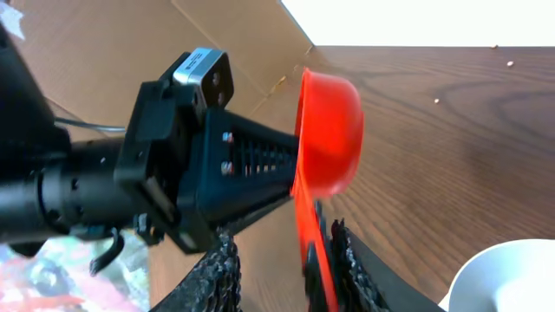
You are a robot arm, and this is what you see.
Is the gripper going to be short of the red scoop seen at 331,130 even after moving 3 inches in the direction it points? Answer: no
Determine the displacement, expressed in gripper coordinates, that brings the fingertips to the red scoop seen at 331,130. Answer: right 2.4 centimeters, then up 3.0 centimeters, then forward 4.3 centimeters
